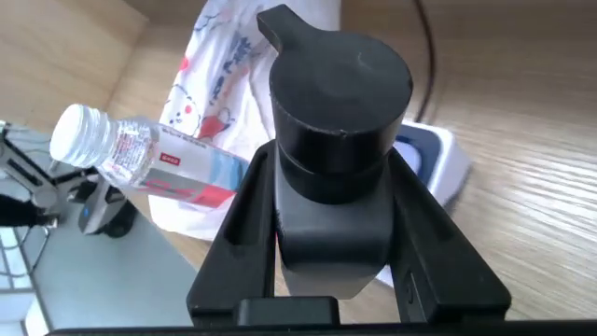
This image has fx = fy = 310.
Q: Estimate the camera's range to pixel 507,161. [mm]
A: Approximately 217 millimeters.
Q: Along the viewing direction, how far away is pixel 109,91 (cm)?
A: It's about 66.5 centimeters away.
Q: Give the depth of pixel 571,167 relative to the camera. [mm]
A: The camera is 196 millimeters from pixel 571,167.
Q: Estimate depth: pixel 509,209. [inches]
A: The camera is 8.1 inches from pixel 509,209.
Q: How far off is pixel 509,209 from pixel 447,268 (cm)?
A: Straight line: 17.1 centimeters.
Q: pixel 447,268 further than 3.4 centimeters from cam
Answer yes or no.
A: yes
